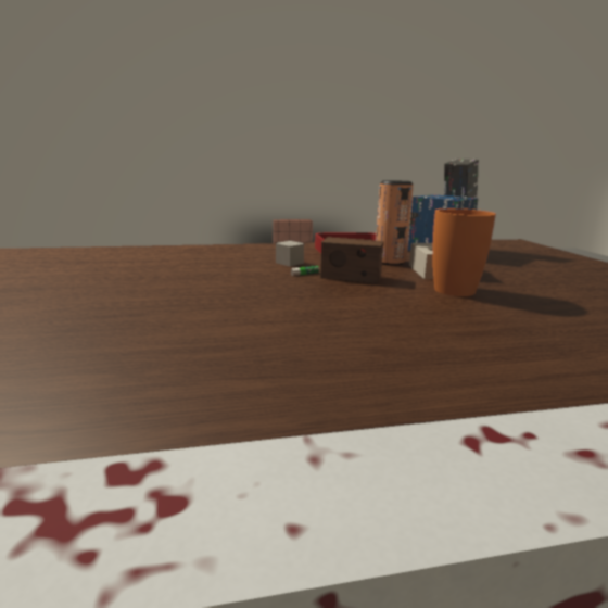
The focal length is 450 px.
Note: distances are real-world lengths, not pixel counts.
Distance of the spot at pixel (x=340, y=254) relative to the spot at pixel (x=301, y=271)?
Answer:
Approximately 64 mm.
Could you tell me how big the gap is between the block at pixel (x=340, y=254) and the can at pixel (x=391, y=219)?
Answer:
Approximately 74 mm.
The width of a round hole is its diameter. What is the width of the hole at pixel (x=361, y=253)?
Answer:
Approximately 13 mm.
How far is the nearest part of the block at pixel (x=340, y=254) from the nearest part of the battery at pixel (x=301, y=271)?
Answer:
Approximately 8 mm.
